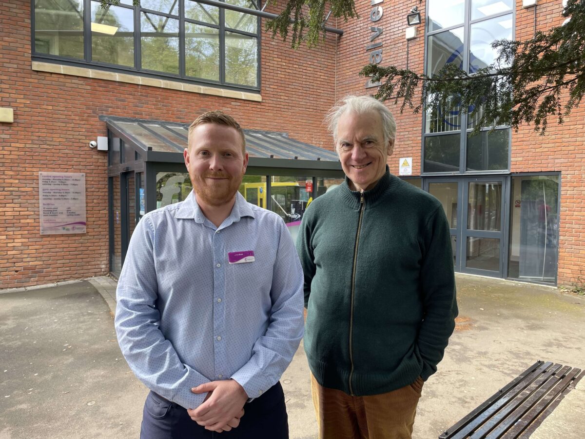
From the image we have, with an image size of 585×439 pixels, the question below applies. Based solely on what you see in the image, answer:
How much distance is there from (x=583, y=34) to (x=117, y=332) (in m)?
3.29

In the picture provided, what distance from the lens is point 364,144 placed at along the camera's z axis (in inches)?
70.1

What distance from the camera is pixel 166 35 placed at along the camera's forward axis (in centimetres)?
888

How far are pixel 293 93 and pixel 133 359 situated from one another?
1032 centimetres

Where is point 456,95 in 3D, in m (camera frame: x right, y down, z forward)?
(1.33, -1.01, 3.36)

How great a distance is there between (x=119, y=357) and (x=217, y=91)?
22.2 feet

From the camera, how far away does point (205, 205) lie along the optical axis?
5.30 feet

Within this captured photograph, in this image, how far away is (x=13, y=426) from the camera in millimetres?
3137

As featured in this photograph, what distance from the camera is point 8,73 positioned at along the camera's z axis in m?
7.28

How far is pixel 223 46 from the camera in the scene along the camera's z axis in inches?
381

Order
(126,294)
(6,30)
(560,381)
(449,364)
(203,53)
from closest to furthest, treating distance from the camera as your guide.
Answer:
(126,294)
(560,381)
(449,364)
(6,30)
(203,53)

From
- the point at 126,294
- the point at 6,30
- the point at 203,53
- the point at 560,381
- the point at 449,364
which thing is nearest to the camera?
the point at 126,294

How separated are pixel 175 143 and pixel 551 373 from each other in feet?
20.4

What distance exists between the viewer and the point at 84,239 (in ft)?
26.8

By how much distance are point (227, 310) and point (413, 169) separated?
9.23 meters

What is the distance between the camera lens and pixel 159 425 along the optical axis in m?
1.49

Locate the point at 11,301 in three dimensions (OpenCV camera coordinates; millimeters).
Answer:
(-4565, 1326, 6695)

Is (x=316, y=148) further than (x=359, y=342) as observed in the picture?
Yes

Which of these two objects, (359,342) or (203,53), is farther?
(203,53)

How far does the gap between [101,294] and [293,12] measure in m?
5.50

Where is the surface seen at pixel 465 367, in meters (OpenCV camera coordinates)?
(1.80, 1.53, 4.27)

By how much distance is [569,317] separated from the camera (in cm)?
603

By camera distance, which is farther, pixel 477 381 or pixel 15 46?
pixel 15 46
